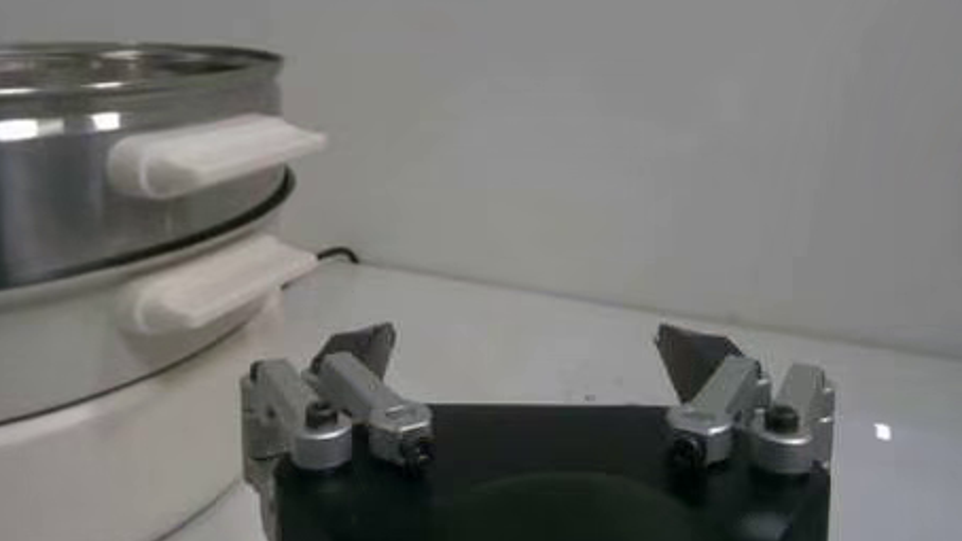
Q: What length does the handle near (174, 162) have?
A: about 95 millimetres
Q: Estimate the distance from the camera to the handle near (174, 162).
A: about 268 millimetres
